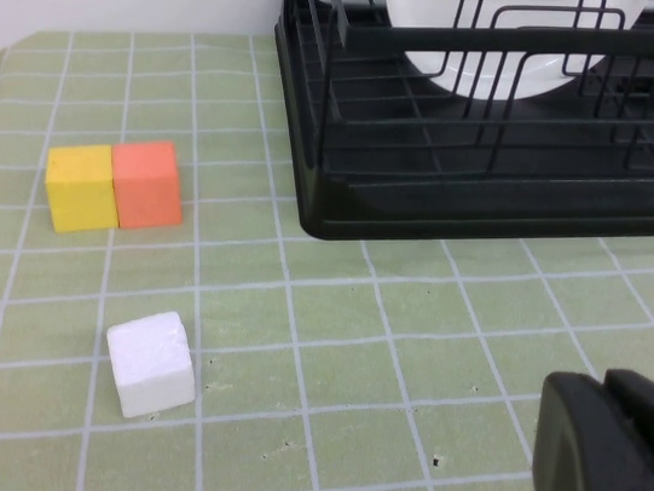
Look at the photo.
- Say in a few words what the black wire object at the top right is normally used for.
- drying washed dishes
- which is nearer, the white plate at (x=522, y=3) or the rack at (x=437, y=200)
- The rack, it seems.
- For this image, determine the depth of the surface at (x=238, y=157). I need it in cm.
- The camera is 52.1 cm from the surface at (x=238, y=157).
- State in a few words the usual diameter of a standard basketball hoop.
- about 18 inches (46 cm)
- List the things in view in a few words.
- dish rack, plate, three blocks, tiled counter, part of gripper
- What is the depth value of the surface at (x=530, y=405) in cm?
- Roughly 37.0 cm from the viewpoint.
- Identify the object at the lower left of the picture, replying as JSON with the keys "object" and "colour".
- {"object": "block", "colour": "white"}
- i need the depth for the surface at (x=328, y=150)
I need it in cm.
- I'd say 47.9 cm.
